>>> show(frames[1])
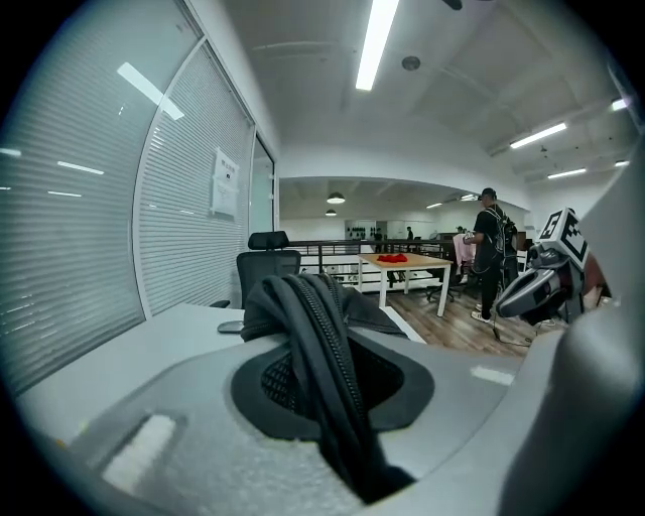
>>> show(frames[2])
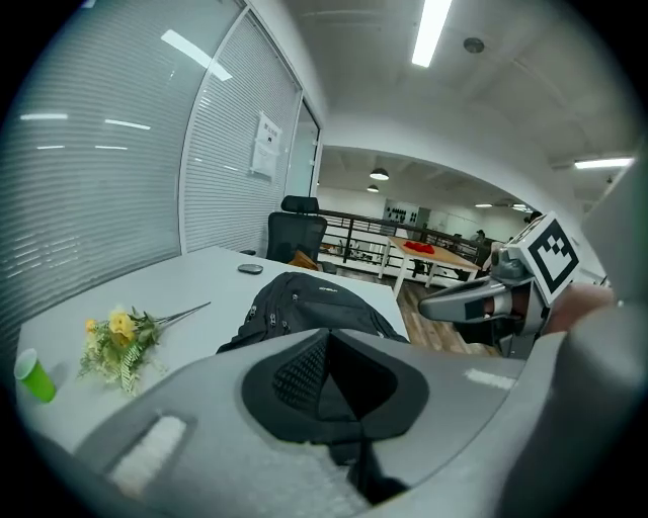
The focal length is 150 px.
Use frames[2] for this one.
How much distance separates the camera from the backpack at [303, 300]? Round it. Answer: 0.4 m
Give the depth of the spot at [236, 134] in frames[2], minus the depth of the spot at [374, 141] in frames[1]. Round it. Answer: -1.6 m
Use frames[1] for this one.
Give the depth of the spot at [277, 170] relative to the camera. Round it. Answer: 2.4 m
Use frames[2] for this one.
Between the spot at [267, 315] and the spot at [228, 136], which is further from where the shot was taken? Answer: The spot at [228, 136]
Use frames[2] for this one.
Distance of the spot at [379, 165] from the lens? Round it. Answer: 3.5 m
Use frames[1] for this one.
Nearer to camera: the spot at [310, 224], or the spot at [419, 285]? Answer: The spot at [419, 285]
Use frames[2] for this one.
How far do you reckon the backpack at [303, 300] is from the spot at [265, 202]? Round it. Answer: 1.2 m
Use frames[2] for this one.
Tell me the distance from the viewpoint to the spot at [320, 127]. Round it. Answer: 2.1 m
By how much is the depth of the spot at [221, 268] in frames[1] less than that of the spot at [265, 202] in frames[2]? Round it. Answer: 0.3 m
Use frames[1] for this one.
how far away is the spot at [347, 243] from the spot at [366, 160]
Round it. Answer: 1.6 m
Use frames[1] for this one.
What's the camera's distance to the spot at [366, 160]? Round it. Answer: 2.4 m
